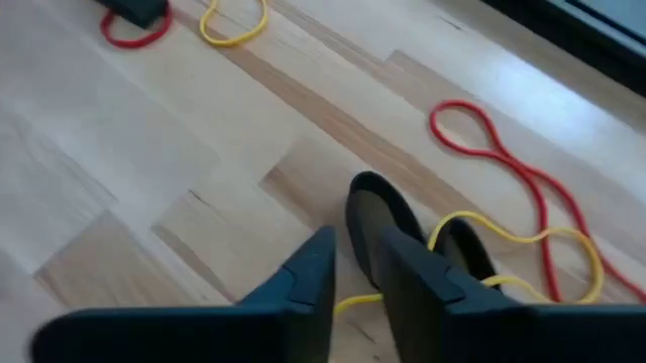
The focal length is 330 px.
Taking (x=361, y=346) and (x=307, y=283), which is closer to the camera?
(x=307, y=283)

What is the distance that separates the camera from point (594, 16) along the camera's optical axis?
0.193 m

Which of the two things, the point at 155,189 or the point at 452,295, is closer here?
the point at 452,295

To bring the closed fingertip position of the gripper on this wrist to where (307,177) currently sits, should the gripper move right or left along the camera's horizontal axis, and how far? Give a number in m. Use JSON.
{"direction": "left", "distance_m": 0.021}

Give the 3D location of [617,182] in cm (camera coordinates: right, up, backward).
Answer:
(15.3, 0.0, -17.2)

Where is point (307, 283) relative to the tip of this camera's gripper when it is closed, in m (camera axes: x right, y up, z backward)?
(-0.015, -0.002, 0.045)

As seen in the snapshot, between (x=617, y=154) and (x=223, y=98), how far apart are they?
216mm

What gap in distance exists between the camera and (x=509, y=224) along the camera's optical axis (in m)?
0.159

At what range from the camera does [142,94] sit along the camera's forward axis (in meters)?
0.169

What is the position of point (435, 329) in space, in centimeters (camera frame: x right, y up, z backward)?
(2.0, -2.8, -6.1)

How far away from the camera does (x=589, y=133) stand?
0.594 feet

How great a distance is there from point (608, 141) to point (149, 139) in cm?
24.5

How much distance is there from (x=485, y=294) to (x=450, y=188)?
109 mm

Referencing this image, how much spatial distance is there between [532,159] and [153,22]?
0.222 meters

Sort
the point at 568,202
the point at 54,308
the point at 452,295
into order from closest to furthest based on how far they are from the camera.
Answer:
the point at 452,295
the point at 54,308
the point at 568,202

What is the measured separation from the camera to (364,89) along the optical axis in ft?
0.591

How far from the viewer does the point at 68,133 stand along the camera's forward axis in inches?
6.23

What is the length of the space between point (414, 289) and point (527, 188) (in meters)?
0.129

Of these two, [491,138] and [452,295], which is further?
[491,138]

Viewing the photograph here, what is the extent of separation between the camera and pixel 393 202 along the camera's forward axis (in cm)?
14.2

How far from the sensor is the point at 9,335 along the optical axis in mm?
128

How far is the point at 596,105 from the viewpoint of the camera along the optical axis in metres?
0.188

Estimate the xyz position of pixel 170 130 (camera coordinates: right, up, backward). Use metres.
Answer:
(-0.080, 0.026, -0.163)

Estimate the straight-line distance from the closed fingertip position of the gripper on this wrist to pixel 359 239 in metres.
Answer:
0.031

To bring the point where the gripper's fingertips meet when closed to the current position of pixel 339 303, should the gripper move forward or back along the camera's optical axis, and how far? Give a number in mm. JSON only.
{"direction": "forward", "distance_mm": 32}

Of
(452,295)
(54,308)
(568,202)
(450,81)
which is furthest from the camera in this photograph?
(450,81)

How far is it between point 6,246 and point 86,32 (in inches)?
4.62
